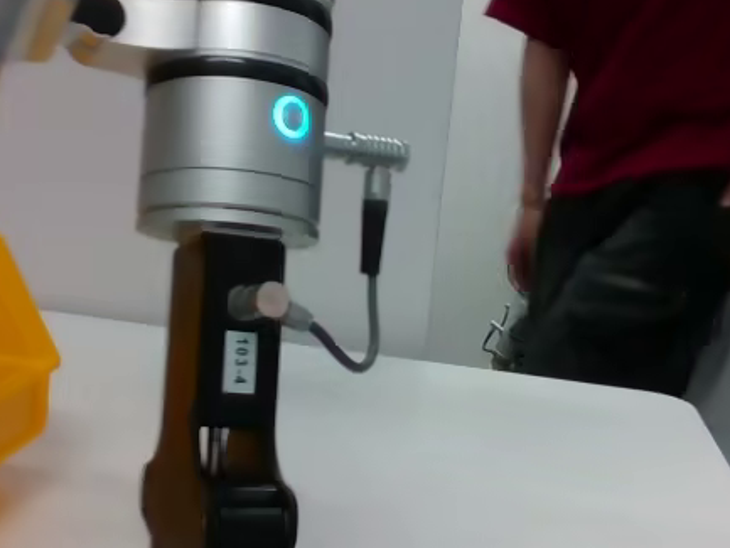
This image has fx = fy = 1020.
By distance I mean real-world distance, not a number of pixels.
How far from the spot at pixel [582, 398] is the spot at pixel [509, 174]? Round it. 66in
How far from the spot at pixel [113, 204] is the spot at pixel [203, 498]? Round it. 23in
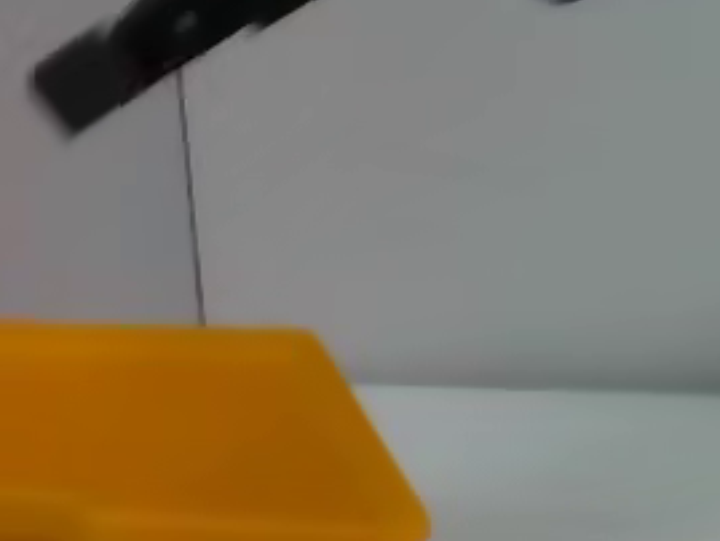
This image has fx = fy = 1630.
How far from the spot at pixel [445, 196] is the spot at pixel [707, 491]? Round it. 9in
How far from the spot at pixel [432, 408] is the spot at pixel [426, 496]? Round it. 5in
